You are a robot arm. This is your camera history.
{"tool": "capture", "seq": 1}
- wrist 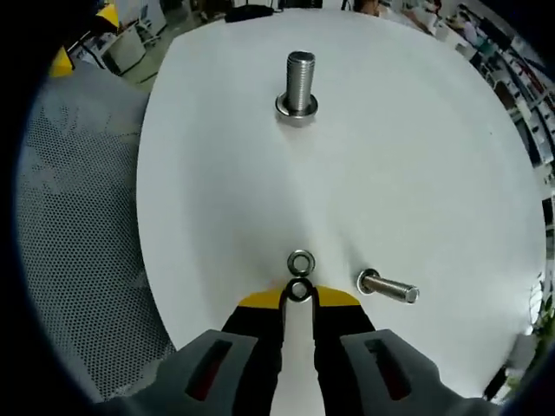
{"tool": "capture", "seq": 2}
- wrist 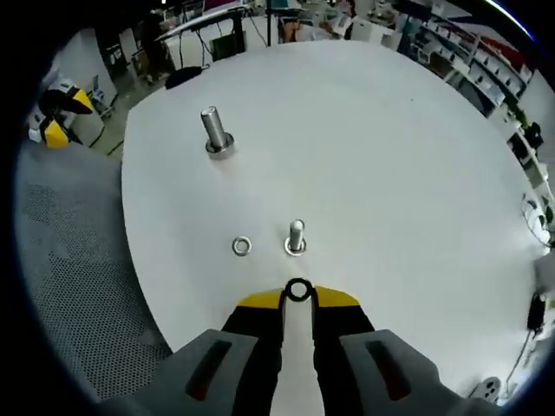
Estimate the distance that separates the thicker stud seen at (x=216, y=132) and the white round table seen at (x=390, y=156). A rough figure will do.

0.23 m

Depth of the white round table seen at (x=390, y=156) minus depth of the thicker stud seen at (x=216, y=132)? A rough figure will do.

0.04 m

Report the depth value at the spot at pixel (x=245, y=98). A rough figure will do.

0.28 m

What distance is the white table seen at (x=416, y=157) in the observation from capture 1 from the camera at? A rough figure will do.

0.15 m

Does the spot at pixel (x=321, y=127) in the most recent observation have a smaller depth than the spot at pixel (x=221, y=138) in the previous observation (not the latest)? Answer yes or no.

no

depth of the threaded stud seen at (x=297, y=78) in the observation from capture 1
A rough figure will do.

0.11 m

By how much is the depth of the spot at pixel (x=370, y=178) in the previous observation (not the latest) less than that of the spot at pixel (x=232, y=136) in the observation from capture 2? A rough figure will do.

0.07 m

